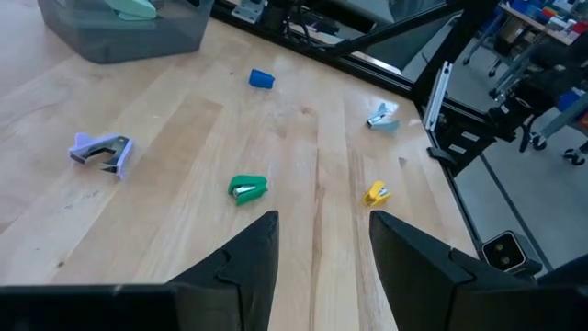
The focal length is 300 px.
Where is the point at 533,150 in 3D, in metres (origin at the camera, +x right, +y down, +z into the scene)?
(2.682, -0.210, 3.336)

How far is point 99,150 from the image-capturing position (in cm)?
26.7

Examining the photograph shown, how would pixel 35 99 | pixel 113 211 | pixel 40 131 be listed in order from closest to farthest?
pixel 113 211, pixel 40 131, pixel 35 99

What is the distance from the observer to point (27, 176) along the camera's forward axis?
240mm

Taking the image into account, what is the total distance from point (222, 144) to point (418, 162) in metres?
0.32

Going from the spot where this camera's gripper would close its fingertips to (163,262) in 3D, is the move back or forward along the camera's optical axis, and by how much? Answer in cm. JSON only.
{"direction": "forward", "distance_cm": 12.3}

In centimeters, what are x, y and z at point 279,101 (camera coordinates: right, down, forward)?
(-2.6, -10.5, 46.5)

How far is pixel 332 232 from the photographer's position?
1.045ft

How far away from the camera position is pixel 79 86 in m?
0.33

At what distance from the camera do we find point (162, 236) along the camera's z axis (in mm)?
247

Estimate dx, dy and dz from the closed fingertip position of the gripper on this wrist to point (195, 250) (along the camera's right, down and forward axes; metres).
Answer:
(-0.095, 0.049, 0.139)

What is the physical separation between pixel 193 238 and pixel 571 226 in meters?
3.19

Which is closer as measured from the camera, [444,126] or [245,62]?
[245,62]

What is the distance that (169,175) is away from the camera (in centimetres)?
29.3

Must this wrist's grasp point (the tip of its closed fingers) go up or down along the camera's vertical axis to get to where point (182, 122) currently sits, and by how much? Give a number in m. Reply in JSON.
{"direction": "up", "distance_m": 0.074}

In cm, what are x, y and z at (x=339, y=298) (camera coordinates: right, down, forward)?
(3.9, 11.7, 26.7)

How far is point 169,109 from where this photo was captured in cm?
35.9

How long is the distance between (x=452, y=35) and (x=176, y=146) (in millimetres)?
575

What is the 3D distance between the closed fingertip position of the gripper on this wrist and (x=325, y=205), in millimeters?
236

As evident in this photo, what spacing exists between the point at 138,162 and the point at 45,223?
0.297ft

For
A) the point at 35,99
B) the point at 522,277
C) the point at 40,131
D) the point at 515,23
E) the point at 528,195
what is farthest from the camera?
the point at 515,23

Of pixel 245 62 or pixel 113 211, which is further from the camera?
pixel 245 62

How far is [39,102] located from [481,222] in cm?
227.7

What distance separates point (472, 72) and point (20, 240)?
5.31 meters

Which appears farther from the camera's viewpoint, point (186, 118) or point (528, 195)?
point (528, 195)

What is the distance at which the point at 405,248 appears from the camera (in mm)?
78

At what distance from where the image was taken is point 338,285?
27.6cm
